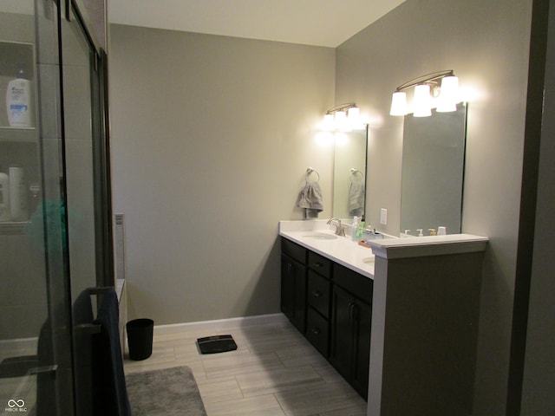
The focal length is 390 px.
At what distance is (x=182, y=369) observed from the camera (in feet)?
9.22

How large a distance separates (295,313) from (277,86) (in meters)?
2.07

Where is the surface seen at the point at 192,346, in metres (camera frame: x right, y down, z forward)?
(-0.72, 1.16, 3.23)

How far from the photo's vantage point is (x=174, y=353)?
3102 millimetres

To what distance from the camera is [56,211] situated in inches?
49.3

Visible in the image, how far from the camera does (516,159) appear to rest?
1.87m

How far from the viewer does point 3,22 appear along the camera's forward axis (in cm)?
88

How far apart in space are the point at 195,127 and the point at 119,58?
81 cm

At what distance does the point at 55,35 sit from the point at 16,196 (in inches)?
22.8

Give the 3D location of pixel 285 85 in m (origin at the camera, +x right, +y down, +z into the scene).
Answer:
(0.08, -1.14, 3.59)

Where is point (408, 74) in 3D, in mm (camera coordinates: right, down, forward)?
(906, -918, 2658)

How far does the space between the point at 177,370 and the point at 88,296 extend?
1.40 metres

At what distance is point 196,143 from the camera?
3393 millimetres

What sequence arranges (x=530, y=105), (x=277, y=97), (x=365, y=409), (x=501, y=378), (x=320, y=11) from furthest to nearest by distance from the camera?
(x=277, y=97)
(x=320, y=11)
(x=365, y=409)
(x=501, y=378)
(x=530, y=105)

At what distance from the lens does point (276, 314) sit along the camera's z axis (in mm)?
3787

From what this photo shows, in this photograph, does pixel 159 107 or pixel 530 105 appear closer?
pixel 530 105

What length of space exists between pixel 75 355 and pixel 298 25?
2.83 metres

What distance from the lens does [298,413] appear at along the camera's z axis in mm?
2312

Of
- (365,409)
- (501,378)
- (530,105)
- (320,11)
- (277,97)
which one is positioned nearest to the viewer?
(530,105)

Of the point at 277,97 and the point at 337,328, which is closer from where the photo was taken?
the point at 337,328

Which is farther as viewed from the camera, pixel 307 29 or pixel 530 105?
pixel 307 29

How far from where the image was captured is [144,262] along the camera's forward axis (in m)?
3.34

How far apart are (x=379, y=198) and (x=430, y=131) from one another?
0.75 meters
